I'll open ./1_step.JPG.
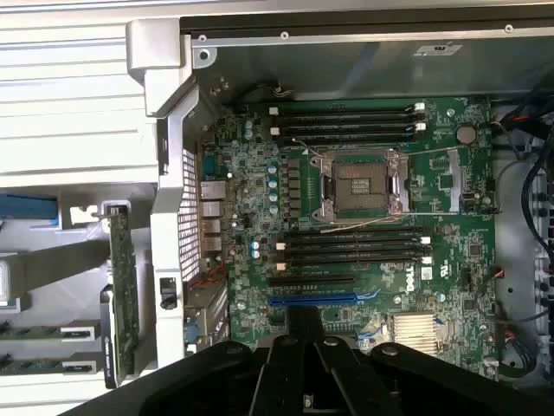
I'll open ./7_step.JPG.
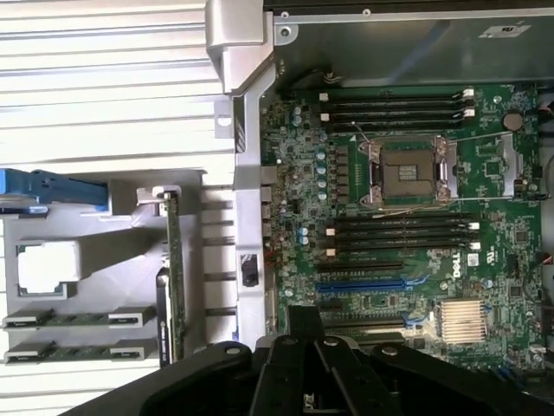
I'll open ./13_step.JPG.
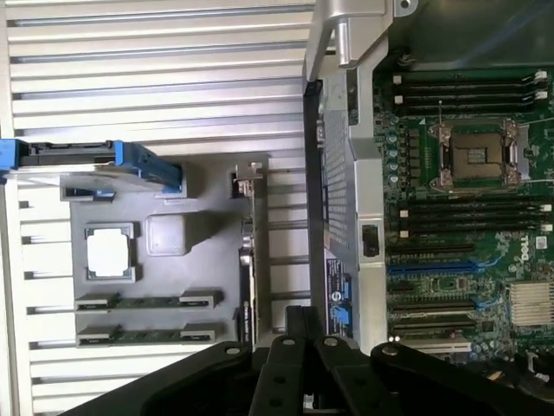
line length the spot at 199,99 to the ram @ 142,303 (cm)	23.1
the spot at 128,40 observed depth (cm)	37.9
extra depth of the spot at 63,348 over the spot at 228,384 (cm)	28.5
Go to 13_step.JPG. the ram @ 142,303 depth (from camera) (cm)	36.2
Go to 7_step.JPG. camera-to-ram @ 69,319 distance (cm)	36.2
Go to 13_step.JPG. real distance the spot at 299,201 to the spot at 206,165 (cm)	11.0
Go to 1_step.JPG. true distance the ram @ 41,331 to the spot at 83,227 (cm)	12.1
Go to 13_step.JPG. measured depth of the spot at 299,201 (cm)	37.8
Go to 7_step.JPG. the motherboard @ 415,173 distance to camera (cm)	35.5
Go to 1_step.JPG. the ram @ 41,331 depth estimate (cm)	36.6
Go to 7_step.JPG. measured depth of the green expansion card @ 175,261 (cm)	31.7
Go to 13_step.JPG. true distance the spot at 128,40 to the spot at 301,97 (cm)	20.5
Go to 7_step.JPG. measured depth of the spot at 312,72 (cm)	31.0
